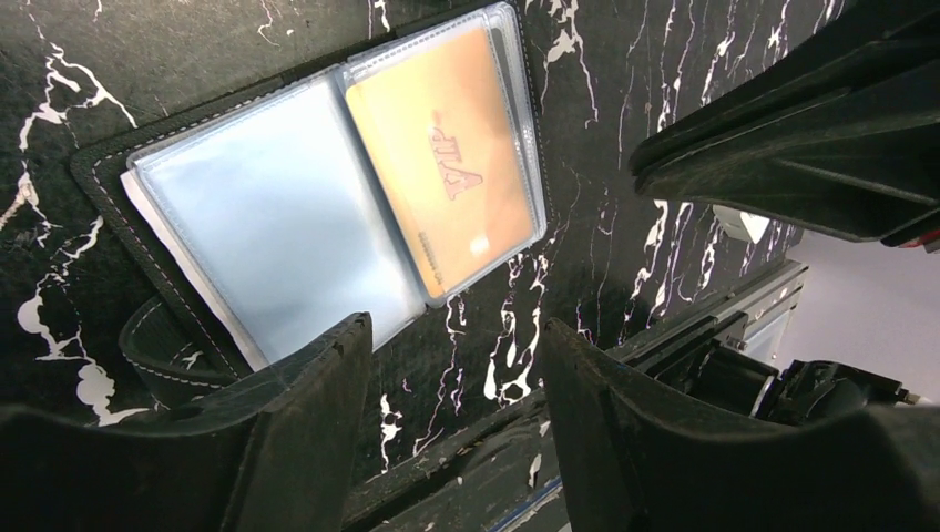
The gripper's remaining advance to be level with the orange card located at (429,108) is 6.0 cm.
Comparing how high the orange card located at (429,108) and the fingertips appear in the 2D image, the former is higher.
